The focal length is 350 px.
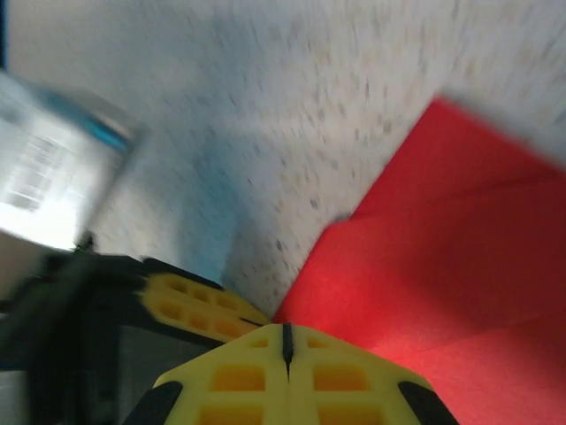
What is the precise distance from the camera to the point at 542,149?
91 millimetres

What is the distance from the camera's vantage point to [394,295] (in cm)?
11.7

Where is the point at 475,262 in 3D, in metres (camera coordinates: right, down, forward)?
(0.056, 0.014, 0.100)

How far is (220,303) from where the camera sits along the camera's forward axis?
15.5cm

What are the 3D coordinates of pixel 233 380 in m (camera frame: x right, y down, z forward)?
(-0.010, 0.034, 0.071)

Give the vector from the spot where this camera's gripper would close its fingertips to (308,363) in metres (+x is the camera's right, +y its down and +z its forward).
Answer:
(0.003, -0.005, -0.024)

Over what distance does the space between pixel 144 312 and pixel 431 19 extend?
134 millimetres

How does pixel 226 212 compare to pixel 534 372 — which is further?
pixel 226 212

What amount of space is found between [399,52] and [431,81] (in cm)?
1.6

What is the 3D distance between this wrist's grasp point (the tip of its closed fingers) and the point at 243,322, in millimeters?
54

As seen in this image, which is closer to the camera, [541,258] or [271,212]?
[541,258]

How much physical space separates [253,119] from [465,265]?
4.25 inches

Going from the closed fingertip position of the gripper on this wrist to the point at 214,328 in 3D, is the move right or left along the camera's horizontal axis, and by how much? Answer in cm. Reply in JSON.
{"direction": "left", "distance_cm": 2.7}

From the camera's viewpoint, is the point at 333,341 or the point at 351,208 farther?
the point at 351,208

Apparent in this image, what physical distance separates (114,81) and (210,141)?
5.03 inches

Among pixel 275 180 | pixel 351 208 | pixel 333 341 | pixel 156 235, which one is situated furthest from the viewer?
pixel 156 235

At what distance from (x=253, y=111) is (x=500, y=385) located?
0.139 metres

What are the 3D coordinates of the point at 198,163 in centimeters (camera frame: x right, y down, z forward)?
(-4.7, -2.9, 19.0)

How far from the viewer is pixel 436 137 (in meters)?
0.108

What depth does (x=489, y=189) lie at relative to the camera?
98mm

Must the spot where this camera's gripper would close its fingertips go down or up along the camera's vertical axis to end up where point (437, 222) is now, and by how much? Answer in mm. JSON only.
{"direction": "up", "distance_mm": 33}

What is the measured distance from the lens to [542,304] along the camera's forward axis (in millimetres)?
90

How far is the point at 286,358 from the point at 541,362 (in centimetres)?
7.2

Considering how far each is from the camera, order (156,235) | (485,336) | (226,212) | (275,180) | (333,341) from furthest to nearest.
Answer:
(156,235), (226,212), (275,180), (485,336), (333,341)

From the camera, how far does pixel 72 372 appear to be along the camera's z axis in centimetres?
10.9

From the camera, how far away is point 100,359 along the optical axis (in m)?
0.111

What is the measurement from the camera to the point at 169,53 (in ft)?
0.671
